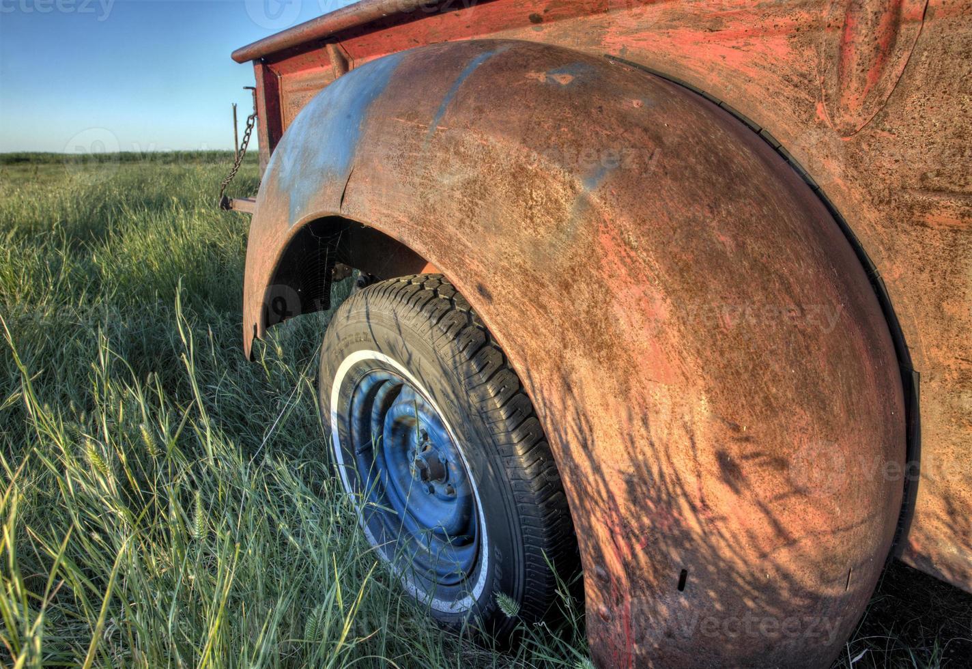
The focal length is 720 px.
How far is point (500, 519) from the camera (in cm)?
107.6
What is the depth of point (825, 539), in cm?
84.5
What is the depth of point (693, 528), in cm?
84.3
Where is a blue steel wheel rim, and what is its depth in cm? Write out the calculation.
Pixel: (411, 479)
Opposite edges: (368, 371), (454, 586)
Size in pixels = √((454 - 368)² + (586 - 371)²) = 232 px
Physical size ≈ 43.3 cm
Depth = focal length × physical size / size in pixels = 720 × 43.3 / 232 = 134.4 cm
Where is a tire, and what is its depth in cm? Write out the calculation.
Pixel: (442, 455)
Opposite edges: (369, 286), (515, 621)
Size in pixels = √((515 - 369)² + (621 - 286)²) = 365 px
Physical size ≈ 61.3 cm
Depth = focal length × physical size / size in pixels = 720 × 61.3 / 365 = 120.9 cm
